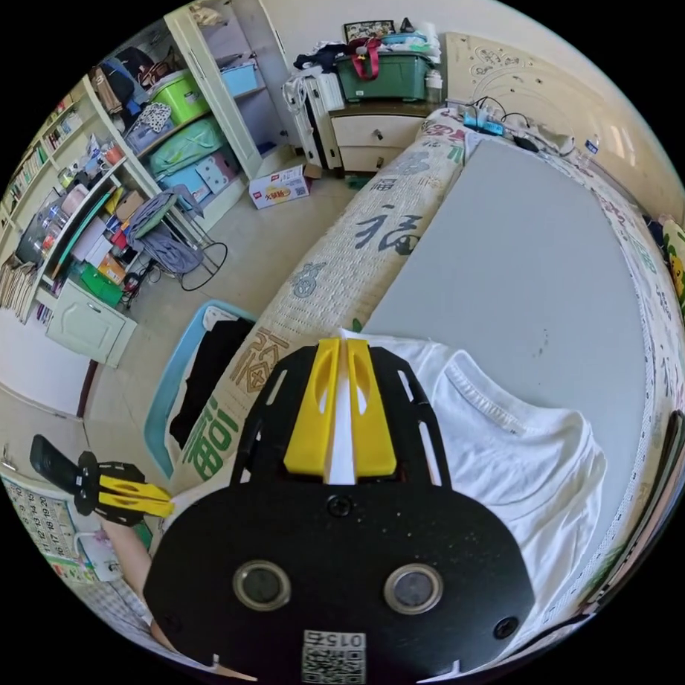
Prompt: Report the depth value at the surface at 310,266. Report lengths in millimeters. Format: JSON
Response: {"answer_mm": 441}

Prompt: What depth does the camera see the surface at 224,239 at in millimeters? Format: JSON
Response: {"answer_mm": 1778}

Prompt: Camera distance of the surface at 361,235 in millimeters? Format: JSON
Response: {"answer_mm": 438}

Prompt: When you look at this photo, can you tell me which of the two, the surface at 496,253 or the surface at 298,239, is positioned farther away from the camera that took it? Format: JSON
Response: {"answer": "surface at 298,239"}

Prompt: what's the gap in depth from the surface at 297,319 to the surface at 306,214
Report lengths in millimeters. Format: JSON
Response: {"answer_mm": 1252}

